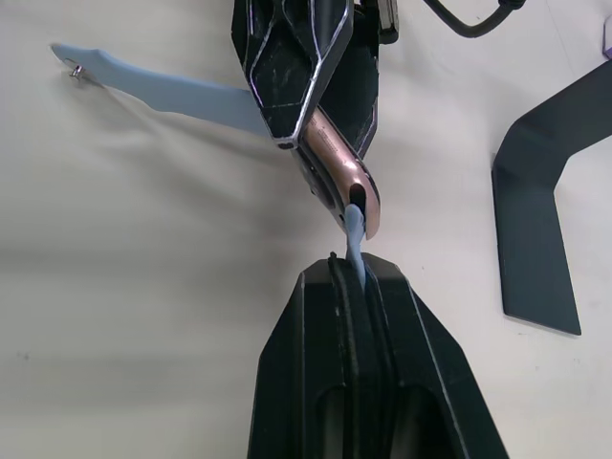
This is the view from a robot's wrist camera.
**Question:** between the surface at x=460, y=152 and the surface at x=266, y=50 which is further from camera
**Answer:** surface at x=460, y=152

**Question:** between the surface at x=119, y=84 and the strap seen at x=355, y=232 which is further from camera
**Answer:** surface at x=119, y=84

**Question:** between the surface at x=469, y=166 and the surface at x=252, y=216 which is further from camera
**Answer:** surface at x=469, y=166

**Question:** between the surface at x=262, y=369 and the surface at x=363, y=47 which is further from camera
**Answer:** surface at x=363, y=47

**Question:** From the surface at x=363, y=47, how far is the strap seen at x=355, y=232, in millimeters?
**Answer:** 75

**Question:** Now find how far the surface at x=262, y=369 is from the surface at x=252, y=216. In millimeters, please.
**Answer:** 85

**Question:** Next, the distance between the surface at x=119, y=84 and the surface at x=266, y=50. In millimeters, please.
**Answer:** 72

